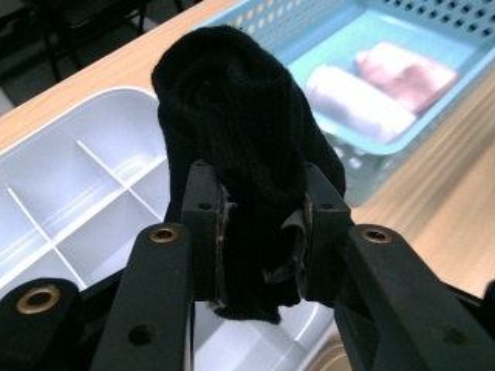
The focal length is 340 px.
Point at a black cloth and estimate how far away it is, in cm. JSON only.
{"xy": [237, 119], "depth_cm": 9.0}
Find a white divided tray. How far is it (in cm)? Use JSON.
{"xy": [44, 215], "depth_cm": 28.5}
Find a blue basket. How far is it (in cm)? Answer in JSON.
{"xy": [314, 33], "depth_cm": 41.9}
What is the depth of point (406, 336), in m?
0.048
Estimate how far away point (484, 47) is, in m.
0.380
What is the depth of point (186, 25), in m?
0.464
